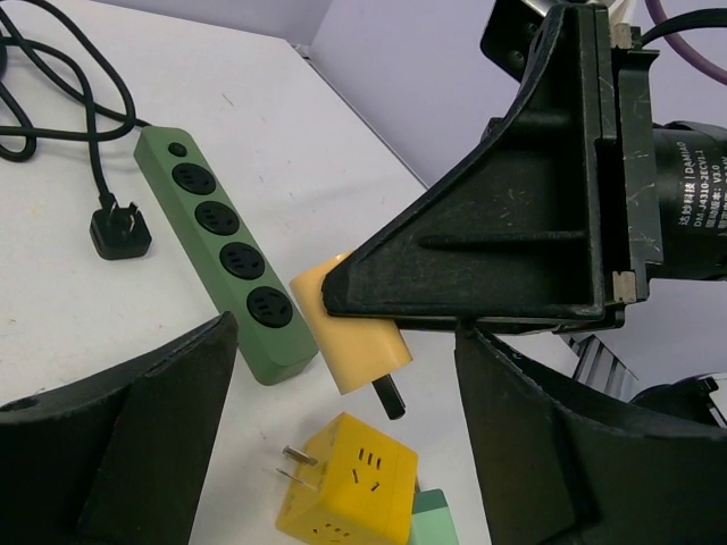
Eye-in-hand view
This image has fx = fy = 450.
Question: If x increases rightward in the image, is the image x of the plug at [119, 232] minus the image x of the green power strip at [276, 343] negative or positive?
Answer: Negative.

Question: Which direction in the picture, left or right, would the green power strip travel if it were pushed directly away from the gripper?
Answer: Left.

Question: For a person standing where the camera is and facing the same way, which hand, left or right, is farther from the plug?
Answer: Right.

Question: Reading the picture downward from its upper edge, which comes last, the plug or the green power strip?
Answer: The green power strip.

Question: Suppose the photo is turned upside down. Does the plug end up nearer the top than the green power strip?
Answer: No.

